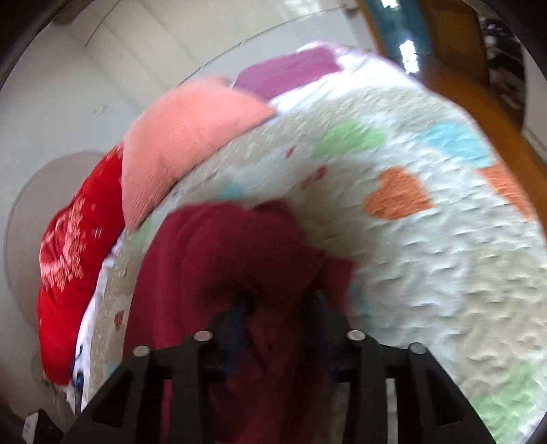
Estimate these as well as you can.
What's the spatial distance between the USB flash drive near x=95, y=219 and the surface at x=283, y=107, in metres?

no USB flash drive in view

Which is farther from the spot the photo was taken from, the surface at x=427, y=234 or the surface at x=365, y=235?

the surface at x=365, y=235

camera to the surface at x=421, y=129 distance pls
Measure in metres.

0.182 m

